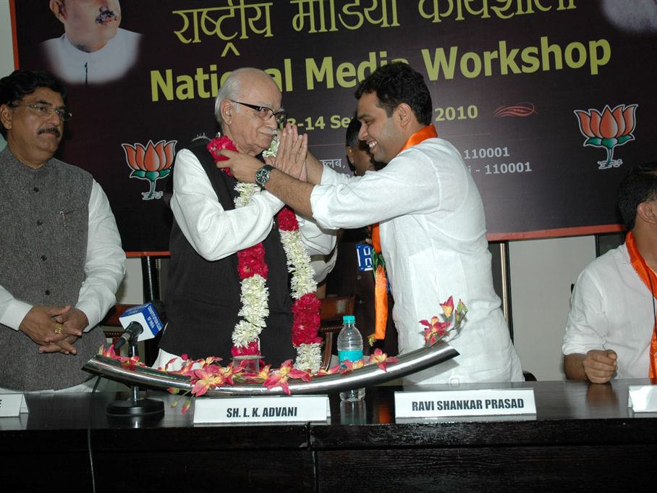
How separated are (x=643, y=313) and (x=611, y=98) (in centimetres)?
165

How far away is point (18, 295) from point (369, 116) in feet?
5.02

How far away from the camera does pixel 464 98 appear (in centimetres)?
409

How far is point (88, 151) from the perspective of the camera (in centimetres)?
433

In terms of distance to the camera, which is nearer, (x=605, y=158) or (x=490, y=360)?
(x=490, y=360)

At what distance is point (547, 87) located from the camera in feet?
13.1

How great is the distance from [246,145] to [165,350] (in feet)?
2.59

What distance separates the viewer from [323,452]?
168 cm

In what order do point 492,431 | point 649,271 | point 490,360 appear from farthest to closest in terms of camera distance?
point 649,271
point 490,360
point 492,431

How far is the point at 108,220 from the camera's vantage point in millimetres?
3059

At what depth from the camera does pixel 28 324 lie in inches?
103

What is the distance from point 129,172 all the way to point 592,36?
9.21ft

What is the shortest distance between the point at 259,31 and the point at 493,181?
5.36ft

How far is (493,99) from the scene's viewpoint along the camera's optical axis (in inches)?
160

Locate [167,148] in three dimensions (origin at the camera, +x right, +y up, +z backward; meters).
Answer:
(-0.98, 0.59, -4.27)

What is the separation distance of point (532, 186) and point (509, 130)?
13.5 inches

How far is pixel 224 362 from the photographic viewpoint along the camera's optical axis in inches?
91.3

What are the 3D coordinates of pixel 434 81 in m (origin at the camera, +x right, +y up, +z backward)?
(0.61, 0.96, -4.10)

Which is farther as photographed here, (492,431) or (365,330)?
(365,330)

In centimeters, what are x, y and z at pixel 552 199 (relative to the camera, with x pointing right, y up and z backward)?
(126, 26, -398)

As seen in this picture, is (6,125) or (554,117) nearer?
(6,125)

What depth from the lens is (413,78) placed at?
99.1 inches

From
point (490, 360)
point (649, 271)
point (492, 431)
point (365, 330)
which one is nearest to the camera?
point (492, 431)
